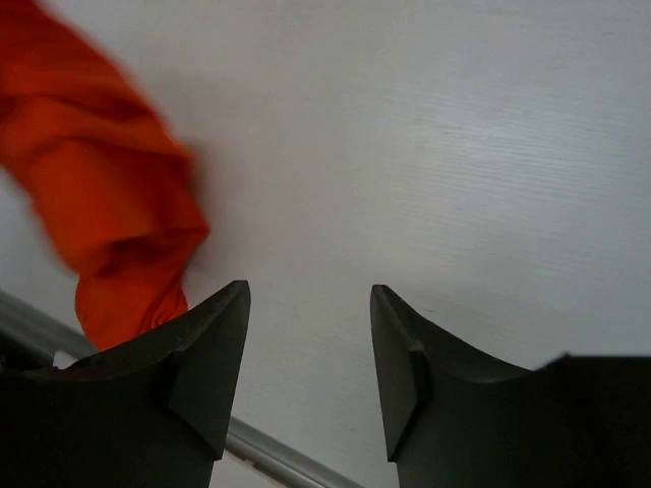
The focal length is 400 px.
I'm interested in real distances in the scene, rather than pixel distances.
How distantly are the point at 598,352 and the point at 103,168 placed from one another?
373mm

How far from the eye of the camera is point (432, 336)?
9.4cm

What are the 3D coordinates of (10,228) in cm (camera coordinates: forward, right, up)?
(53.3, -42.7, 3.0)

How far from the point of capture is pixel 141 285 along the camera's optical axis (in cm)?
38.6

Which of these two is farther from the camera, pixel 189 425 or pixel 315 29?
pixel 315 29

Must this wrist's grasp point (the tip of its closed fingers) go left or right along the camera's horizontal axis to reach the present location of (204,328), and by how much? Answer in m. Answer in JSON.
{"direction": "left", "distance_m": 0.023}

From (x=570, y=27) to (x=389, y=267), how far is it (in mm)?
213

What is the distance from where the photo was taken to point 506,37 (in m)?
0.292

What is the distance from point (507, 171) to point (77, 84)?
1.041 feet

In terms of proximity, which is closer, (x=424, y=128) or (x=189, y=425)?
(x=189, y=425)

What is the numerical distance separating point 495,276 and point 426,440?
0.795ft

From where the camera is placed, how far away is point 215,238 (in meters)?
0.392

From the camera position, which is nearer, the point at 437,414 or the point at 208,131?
the point at 437,414

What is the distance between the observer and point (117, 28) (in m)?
0.460

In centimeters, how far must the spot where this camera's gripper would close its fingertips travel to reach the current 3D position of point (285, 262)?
21.2

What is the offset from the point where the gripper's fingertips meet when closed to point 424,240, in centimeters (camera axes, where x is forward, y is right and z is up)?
(16.1, 8.3, 2.4)

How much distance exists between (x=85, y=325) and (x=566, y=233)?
46.5 centimetres

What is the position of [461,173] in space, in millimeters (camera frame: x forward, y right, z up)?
(302, 103, 58)

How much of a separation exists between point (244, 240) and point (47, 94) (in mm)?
185

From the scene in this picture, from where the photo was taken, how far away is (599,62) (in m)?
0.268

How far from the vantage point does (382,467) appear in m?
0.319

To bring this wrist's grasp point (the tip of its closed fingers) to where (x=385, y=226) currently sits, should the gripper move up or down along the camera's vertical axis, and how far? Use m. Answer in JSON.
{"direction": "up", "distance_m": 0.036}

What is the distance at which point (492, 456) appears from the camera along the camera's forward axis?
0.172 ft

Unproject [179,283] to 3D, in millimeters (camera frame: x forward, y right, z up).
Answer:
(401, -148, -33)

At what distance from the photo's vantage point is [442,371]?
0.069 m

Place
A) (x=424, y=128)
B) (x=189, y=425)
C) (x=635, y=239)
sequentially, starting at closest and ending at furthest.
(x=189, y=425), (x=635, y=239), (x=424, y=128)

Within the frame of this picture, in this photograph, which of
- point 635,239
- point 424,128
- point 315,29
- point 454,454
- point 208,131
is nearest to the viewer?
point 454,454
